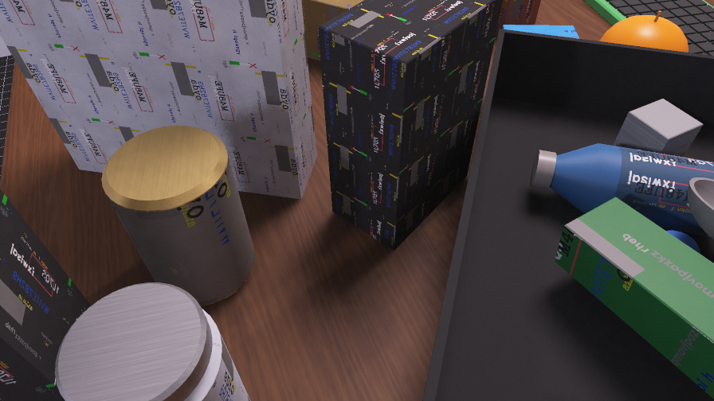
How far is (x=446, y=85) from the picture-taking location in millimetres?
318

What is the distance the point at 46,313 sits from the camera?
0.264 m

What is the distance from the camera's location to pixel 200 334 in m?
0.211

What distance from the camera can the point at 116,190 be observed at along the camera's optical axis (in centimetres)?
28.3

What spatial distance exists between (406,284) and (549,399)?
119mm

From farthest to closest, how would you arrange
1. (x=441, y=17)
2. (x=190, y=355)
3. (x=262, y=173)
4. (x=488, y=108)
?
(x=262, y=173), (x=488, y=108), (x=441, y=17), (x=190, y=355)

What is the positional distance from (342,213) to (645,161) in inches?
9.10

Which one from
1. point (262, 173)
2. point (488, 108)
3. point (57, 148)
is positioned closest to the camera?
point (488, 108)

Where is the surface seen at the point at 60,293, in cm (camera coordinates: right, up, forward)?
(-16.9, -5.3, 28.4)

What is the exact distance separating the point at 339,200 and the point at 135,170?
0.512 feet

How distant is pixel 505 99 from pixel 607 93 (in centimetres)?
9.4

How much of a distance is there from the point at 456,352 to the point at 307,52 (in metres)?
0.384

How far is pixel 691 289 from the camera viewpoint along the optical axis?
280mm

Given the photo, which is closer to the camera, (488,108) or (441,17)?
(441,17)

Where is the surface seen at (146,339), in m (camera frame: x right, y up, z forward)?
(-0.088, -0.058, 0.210)

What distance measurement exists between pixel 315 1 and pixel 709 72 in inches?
14.68

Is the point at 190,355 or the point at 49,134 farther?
the point at 49,134

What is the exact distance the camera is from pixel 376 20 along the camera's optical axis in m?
0.297

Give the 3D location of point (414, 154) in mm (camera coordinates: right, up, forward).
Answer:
(38, 30, 331)

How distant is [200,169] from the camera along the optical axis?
0.965 feet

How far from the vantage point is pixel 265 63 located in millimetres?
331

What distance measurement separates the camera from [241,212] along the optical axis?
1.114 ft
